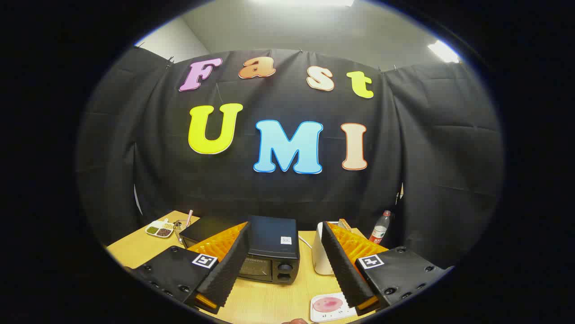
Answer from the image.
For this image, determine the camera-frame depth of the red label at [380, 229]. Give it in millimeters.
Roughly 505 millimeters from the viewpoint.

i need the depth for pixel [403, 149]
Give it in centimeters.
It's roughly 73 centimeters from the lens.

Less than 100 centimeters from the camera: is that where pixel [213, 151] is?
yes

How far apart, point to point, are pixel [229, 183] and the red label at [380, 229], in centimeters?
Just about 77 centimeters.

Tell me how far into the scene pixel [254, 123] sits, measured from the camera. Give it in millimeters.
Depth: 687 millimeters.

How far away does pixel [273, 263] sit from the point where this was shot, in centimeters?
Maybe 26 centimeters.

